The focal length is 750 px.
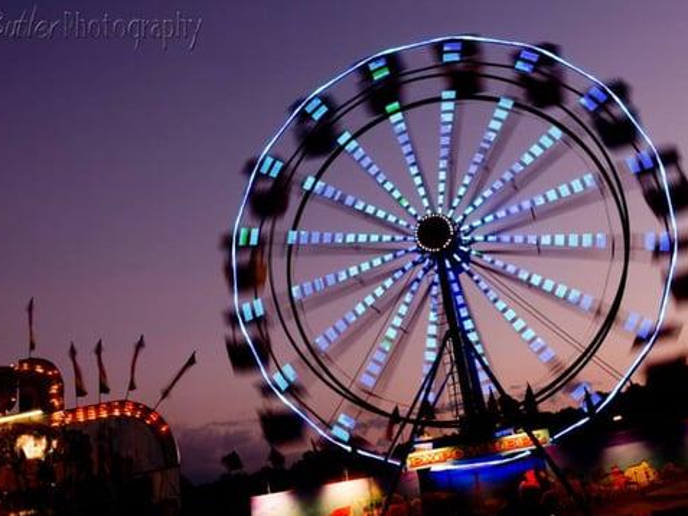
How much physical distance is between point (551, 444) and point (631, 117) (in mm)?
8113

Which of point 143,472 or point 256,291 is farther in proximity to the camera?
point 143,472

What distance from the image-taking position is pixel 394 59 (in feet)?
62.9

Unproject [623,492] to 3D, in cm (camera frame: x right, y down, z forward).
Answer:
(674, 565, 1775)

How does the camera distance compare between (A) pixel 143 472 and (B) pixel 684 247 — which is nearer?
(B) pixel 684 247

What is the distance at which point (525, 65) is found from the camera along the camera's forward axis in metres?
18.2

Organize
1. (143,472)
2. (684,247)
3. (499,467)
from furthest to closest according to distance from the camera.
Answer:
1. (143,472)
2. (499,467)
3. (684,247)

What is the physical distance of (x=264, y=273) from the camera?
19.7m

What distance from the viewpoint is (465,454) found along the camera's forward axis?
17.9 metres

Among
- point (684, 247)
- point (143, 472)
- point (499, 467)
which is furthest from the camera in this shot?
point (143, 472)

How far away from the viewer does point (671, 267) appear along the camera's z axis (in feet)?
54.1

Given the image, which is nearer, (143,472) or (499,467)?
(499,467)

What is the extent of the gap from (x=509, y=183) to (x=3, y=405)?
1777 centimetres

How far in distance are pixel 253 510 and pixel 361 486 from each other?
301 cm

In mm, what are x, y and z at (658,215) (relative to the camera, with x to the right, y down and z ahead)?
(7168, -972, 16807)

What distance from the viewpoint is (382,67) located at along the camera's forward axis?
19.3m

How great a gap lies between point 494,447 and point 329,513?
194 inches

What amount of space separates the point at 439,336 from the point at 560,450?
4130 millimetres

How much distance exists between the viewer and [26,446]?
2346 cm

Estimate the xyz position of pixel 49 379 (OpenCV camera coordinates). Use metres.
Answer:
(-9.78, 4.05, 25.20)

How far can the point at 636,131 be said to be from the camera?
17.2 meters

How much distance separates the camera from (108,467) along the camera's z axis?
23347 millimetres

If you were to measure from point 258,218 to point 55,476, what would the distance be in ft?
35.7
